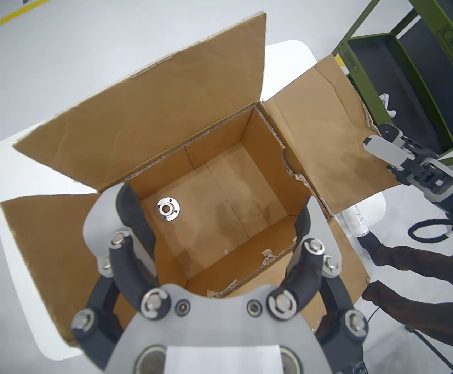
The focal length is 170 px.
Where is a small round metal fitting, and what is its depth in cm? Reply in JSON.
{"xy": [168, 209], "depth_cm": 41.3}
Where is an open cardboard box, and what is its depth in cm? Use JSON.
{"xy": [159, 99], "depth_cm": 19.6}
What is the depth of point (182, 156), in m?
0.315
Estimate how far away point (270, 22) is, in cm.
125.9
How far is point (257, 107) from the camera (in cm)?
30.2
